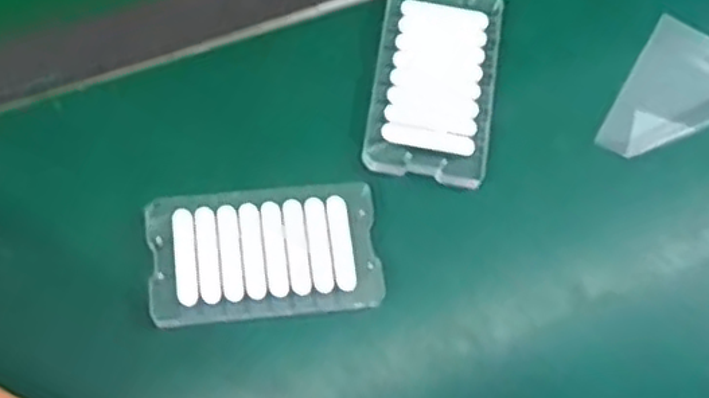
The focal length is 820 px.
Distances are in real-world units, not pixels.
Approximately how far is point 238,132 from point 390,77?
94 mm

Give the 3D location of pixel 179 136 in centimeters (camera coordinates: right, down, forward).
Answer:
(-10.2, -3.6, 46.6)

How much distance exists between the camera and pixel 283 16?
497 mm

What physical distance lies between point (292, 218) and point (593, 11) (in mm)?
244

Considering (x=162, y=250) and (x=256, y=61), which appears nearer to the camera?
(x=162, y=250)

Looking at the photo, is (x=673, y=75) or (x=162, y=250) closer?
(x=162, y=250)

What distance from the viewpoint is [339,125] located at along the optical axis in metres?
0.471

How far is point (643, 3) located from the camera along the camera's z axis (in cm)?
54.4

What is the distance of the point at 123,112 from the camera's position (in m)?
0.465

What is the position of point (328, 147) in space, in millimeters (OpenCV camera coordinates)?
(-16, -30, 467)

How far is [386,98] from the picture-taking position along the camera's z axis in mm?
473

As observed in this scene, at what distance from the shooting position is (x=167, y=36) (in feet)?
1.589

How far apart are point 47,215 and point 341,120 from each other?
0.589 ft

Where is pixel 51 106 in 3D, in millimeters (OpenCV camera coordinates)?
(-176, -54, 457)

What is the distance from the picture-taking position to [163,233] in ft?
1.402

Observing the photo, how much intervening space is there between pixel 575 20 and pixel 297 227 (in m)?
0.231

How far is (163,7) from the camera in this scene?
0.495 m

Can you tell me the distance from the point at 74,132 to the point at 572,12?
1.041ft

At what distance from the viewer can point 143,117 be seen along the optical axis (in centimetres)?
46.6

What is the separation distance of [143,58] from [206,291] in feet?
0.498
